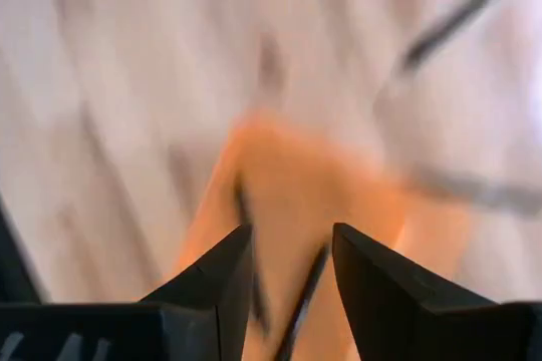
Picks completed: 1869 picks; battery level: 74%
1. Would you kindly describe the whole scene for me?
The view is blurry and shows a pale, wood-patterned surface with an orange item lying on it. Several thin, dark objects are visible on or around the orange item. Two black gripper fingers reach in from the bottom edge.
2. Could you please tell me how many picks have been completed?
1869 picks have been completed.
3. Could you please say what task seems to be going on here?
Possibly picking up a thin dark object
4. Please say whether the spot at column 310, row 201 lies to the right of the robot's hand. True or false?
True.
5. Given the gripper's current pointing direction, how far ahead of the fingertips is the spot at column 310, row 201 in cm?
Roughly 17.5 cm ahead of the tips.
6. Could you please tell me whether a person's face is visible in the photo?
No, there is no face visible in the photo.
